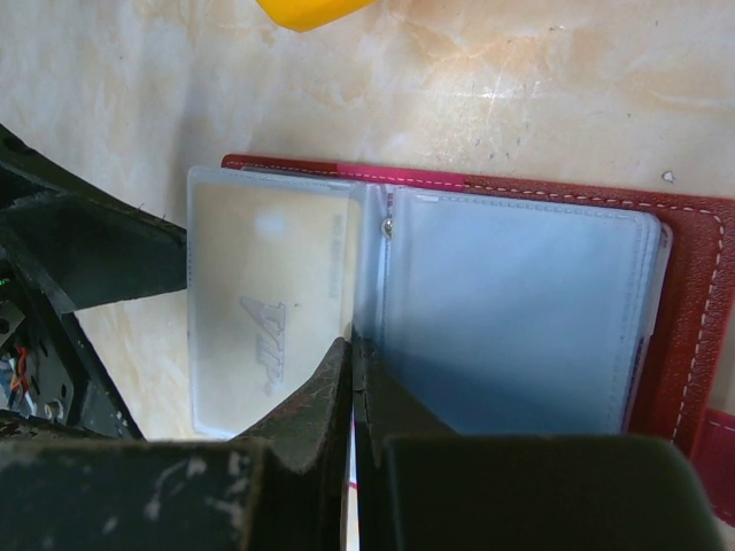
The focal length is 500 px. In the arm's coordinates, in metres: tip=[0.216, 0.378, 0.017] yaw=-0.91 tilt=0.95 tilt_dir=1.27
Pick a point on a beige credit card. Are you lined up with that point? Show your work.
Beige credit card: pixel (270, 235)
Where the gripper would land if it went straight down: (369, 342)
Gap right in the image ≈ -0.024 m
Gap up in the image ≈ 0.033 m
Image right, in the arm's axes = (cos(yaw), sin(yaw)) = (cos(-0.91), sin(-0.91)) = (0.614, -0.790)
Image up, in the arm's axes = (-sin(yaw), cos(yaw)) = (0.790, 0.614)
Move = gap right × image right + gap up × image up = -0.024 × (0.614, -0.790) + 0.033 × (0.790, 0.614) = (0.011, 0.039) m
Target = tip + move = (0.216, 0.378) + (0.011, 0.039) = (0.227, 0.417) m
Distance to move = √(0.011² + 0.039²) = 0.041 m
Lined up (within 0.02 m)? 0.041 ≥ 0.02, so no
